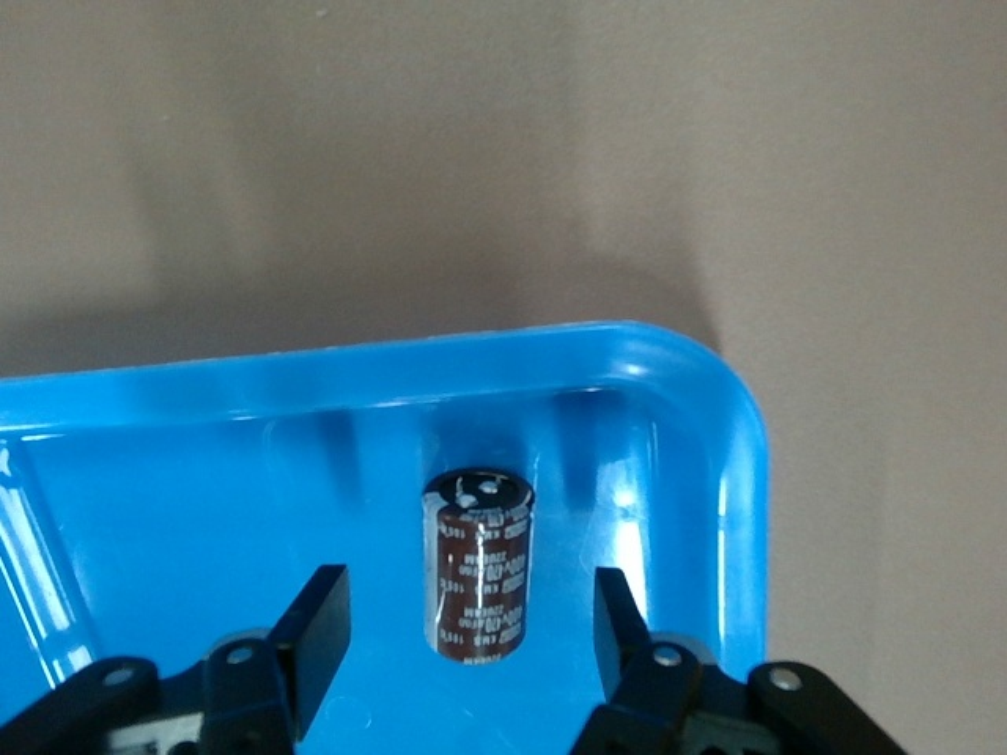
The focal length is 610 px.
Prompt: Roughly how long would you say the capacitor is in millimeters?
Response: Taking its longest dimension, the capacitor measures about 53 millimetres.

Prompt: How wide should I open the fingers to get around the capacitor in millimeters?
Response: In reality, the capacitor is 27 millimetres wide.

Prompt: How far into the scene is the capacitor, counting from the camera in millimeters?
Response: The depth of the capacitor is 156 millimetres.

